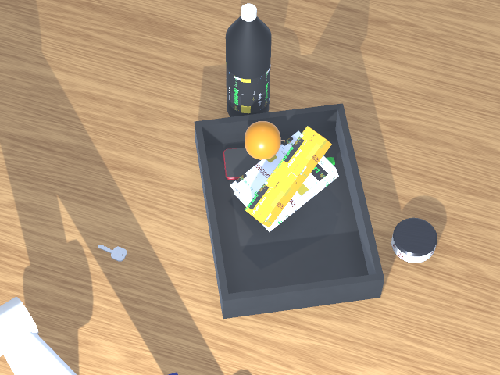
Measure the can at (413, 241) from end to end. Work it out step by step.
Physical size ~ 8.8 cm
Endpoints: (408, 262), (419, 219)
Apparent size = sqrt((419 - 408)**2 + (262 - 219)**2) = 44 px
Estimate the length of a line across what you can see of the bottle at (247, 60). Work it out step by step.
Physical size ~ 8.6 cm
Endpoints: (226, 60), (270, 60)
Apparent size = 270 - 226 = 44 px
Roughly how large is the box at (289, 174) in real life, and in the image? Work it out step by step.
Physical size ~ 19.9 cm
Endpoints: (256, 219), (320, 134)
Apparent size = sqrt((320 - 256)**2 + (219 - 134)**2) = 106 px
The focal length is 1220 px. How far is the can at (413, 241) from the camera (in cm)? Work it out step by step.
Depth = focal length * physical size / apparent size = 1220 * 8.8 / 44 = 244.0 cm
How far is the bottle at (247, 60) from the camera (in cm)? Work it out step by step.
Depth = focal length * physical size / apparent size = 1220 * 8.6 / 44 = 238.5 cm
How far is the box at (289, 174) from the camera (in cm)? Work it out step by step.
Depth = focal length * physical size / apparent size = 1220 * 19.9 / 106 = 229.0 cm
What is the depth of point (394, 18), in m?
2.659
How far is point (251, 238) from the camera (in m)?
2.364
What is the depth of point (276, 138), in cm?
235.5
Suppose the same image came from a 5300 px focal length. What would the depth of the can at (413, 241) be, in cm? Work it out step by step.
Depth = focal length * physical size / apparent size = 5300 * 8.8 / 44 = 1060.0 cm
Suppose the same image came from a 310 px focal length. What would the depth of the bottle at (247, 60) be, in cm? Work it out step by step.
Depth = focal length * physical size / apparent size = 310 * 8.6 / 44 = 60.6 cm
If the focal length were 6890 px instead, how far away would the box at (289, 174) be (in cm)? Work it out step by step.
Depth = focal length * physical size / apparent size = 6890 * 19.9 / 106 = 1293.5 cm
